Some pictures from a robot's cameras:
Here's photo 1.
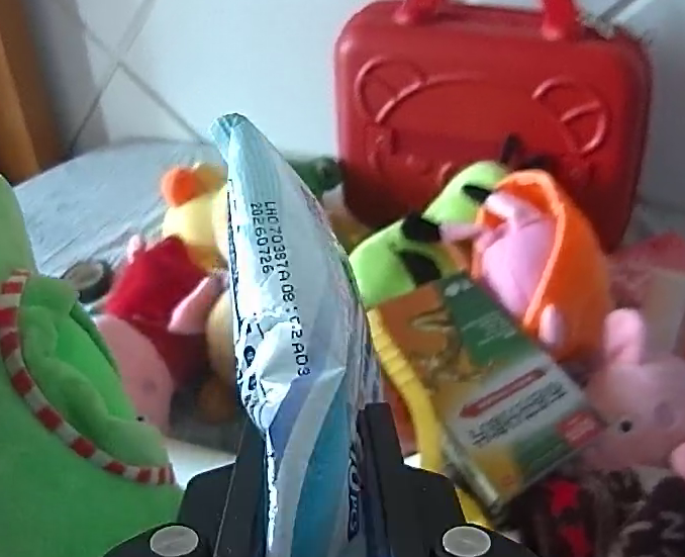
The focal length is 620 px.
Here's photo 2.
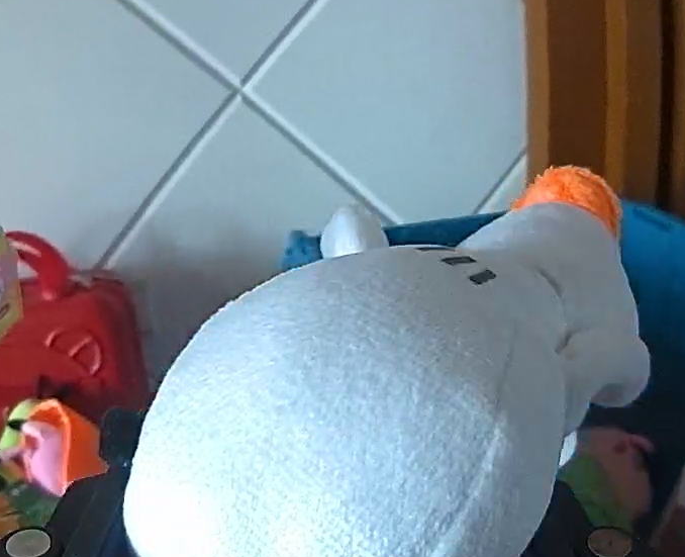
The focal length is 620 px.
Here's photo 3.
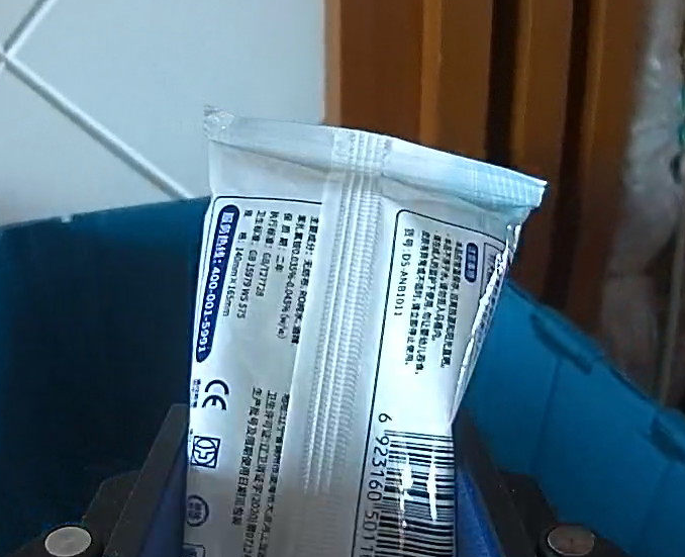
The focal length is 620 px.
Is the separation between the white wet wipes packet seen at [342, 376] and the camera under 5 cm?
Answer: No.
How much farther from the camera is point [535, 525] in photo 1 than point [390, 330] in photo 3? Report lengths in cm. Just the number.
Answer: 17.1
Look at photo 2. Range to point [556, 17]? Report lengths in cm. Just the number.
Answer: 81.5
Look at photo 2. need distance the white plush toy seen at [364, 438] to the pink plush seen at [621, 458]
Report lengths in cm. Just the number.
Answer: 63.6
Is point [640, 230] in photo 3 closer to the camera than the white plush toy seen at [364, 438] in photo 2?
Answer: No.
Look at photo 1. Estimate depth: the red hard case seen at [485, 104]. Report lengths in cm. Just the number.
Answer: 51.4
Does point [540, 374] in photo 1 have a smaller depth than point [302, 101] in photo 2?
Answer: Yes.
